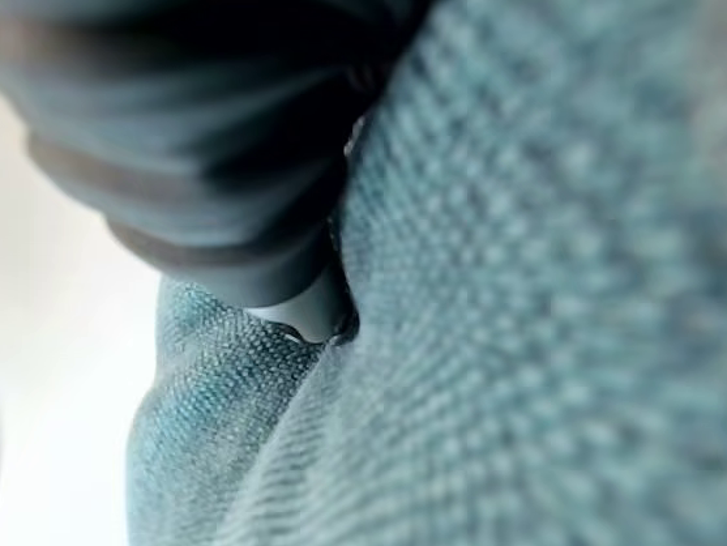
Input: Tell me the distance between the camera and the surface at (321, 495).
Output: 0.074 metres.
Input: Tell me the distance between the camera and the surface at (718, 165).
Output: 0.040 metres.
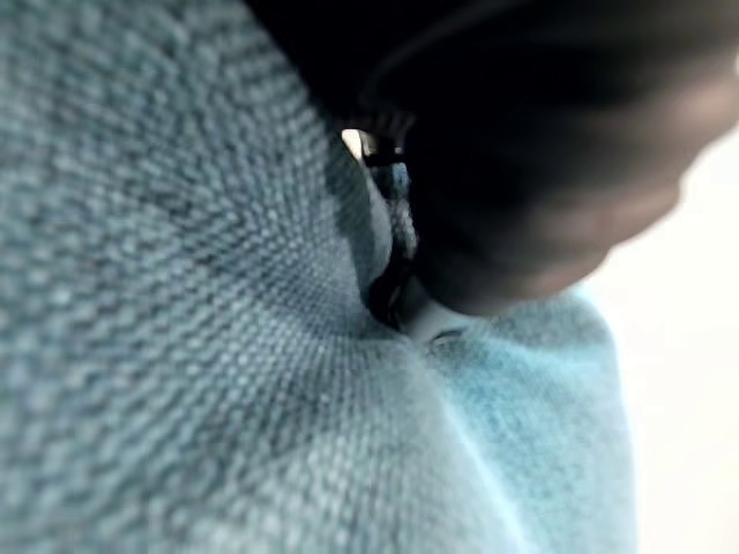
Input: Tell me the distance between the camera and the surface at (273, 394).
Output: 0.062 metres.
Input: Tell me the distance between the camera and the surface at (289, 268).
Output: 0.069 metres.
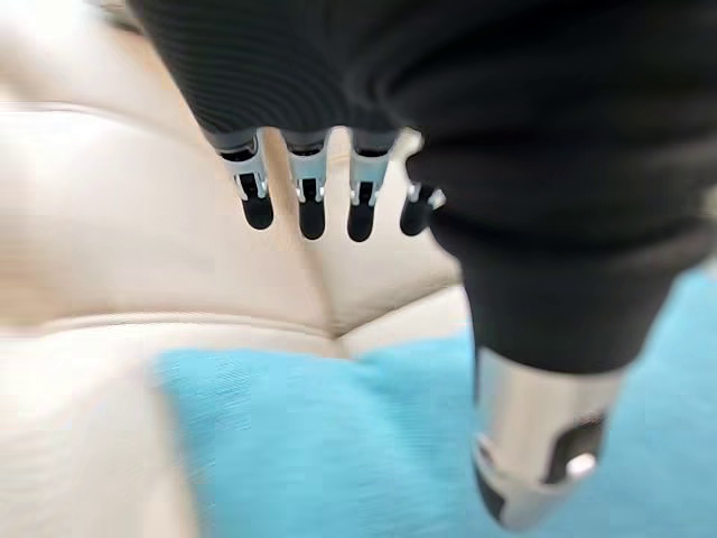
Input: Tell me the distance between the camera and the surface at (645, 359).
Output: 0.196 metres.
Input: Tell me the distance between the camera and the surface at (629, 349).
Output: 0.062 metres.
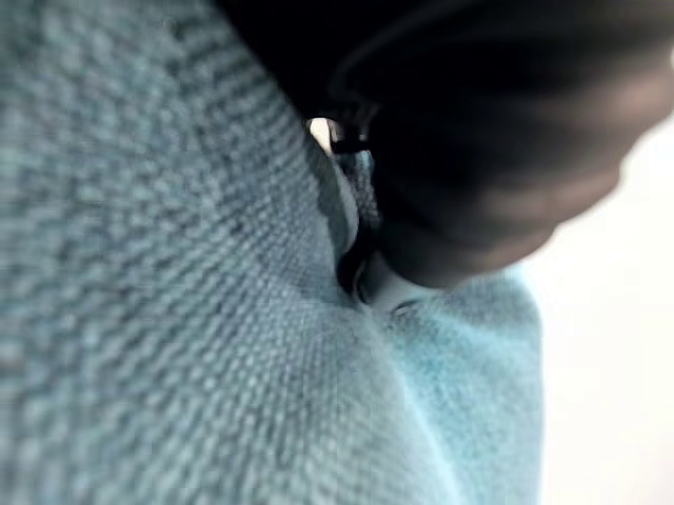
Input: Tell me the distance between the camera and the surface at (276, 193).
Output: 0.071 metres.
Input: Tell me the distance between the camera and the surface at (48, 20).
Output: 0.040 metres.
